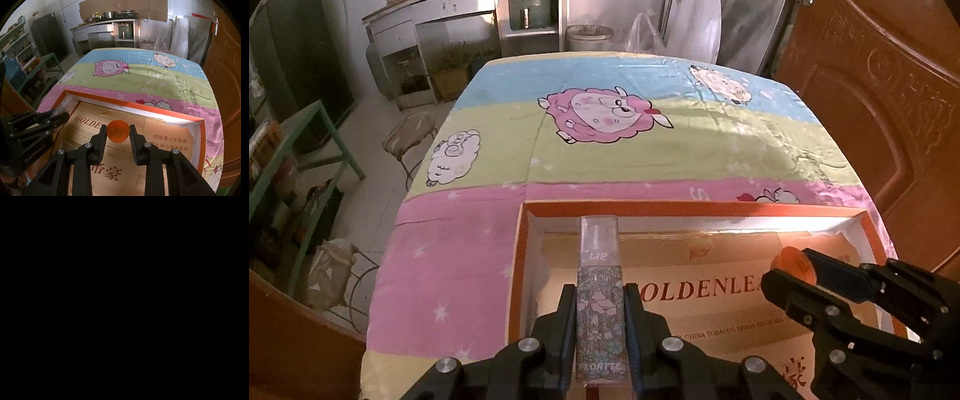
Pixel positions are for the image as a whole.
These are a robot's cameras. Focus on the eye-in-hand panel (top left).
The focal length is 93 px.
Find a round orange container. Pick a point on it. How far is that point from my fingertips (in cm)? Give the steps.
Where the fingertips would meet: at (119, 128), depth: about 12.9 cm
Round orange container: at (118, 132), depth: about 10.5 cm
Ahead = object depth - fingertip depth = 10.5 - 12.9 = -2.4 cm
Right of the fingertips: about -0.2 cm
Down from the fingertips: about -0.2 cm
Straight-line distance = sqrt(ahead^2 + right^2 + down^2) = sqrt((-2.4)^2 + (-0.2)^2 + (-0.2)^2) = 2.4 cm
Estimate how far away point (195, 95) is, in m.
0.183
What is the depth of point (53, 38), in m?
1.470
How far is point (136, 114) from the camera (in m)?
0.168
